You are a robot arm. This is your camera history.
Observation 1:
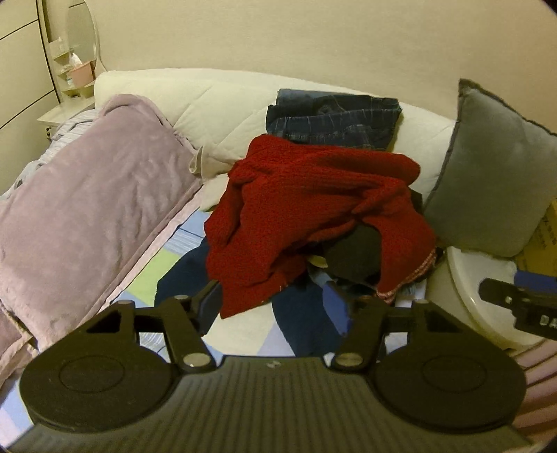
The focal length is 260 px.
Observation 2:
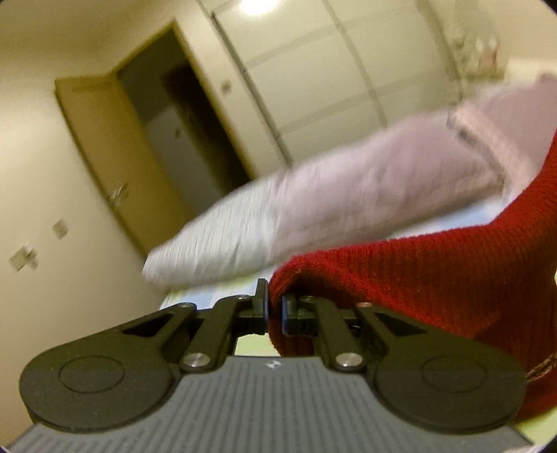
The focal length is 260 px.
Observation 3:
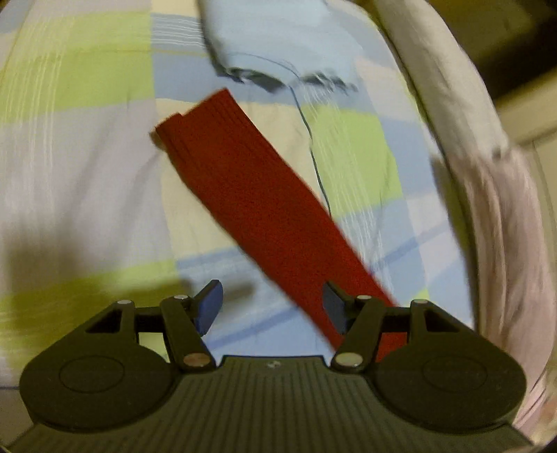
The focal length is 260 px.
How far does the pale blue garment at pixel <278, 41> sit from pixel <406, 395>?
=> 32.0 cm
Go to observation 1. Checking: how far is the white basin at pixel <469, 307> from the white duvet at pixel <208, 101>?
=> 85.7 cm
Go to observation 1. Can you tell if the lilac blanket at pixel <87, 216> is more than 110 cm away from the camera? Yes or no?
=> No
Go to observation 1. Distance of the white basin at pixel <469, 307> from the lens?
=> 44.9 cm
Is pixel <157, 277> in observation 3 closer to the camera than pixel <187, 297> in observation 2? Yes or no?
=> Yes
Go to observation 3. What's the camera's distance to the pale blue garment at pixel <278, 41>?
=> 24.8 cm
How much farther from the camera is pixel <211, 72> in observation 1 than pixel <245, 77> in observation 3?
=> 44.6 cm
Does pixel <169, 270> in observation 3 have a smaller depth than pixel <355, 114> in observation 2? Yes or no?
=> Yes
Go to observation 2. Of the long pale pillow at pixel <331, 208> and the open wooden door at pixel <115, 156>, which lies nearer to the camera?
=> The long pale pillow
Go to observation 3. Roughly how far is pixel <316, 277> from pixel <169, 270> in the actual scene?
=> 12.8 cm
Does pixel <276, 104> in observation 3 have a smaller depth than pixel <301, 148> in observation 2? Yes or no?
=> Yes
